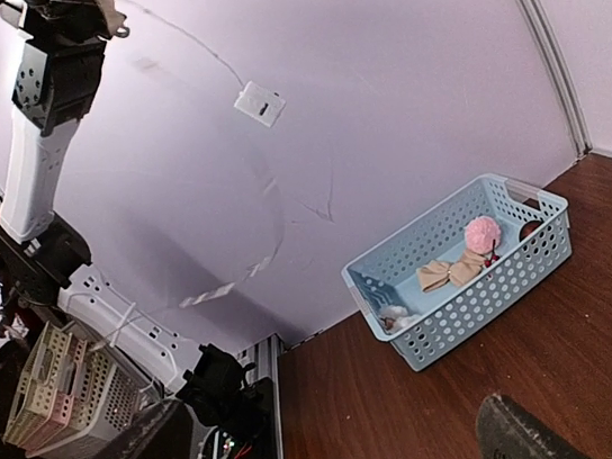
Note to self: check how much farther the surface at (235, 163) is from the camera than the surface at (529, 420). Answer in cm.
about 52.0 centimeters
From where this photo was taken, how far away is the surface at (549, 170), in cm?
about 64.9 centimeters
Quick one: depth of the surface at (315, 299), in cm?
about 68.9 centimeters
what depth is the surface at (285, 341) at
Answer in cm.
about 71.4 centimeters
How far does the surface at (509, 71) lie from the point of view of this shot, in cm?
about 57.6 centimeters
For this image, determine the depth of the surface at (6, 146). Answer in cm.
about 53.1 centimeters
